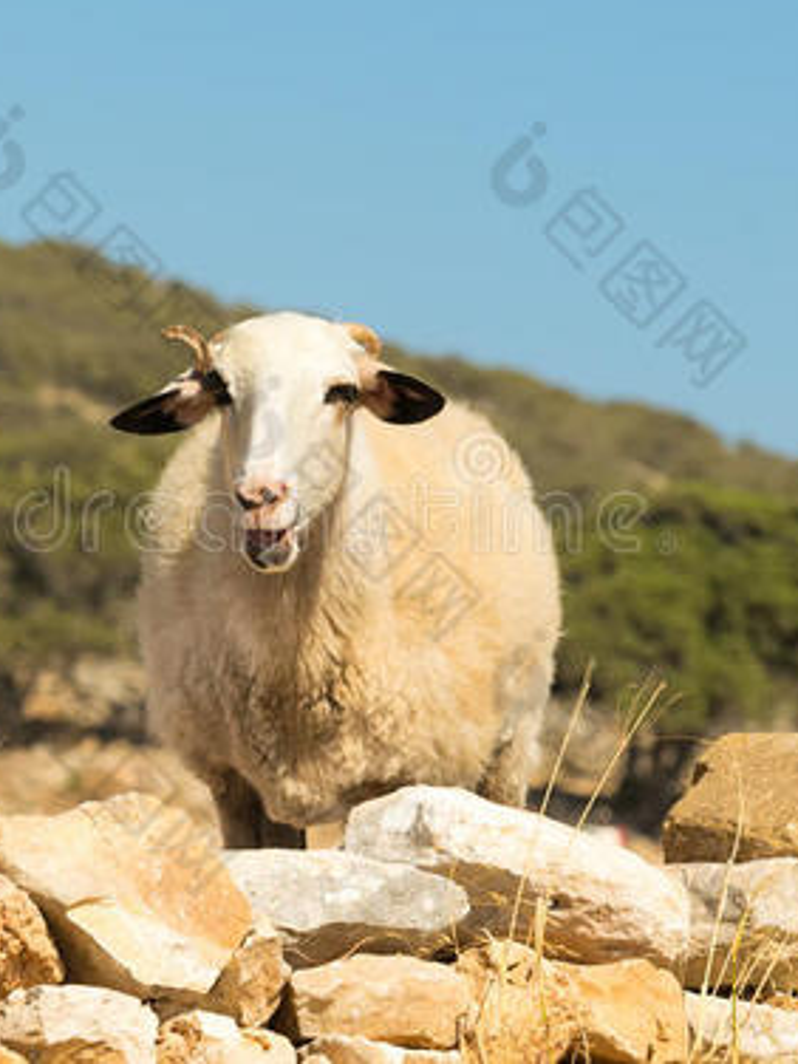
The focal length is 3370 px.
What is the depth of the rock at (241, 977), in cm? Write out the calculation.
Edge pixels: (164, 1018), (275, 930)
Physical size ≈ 35.3 cm
Size in pixels = sqrt((275 - 164)^2 + (1018 - 930)^2) = 142 px
Depth = focal length * physical size / size in pixels = 3370 * 35.3 / 142 = 837.8 cm
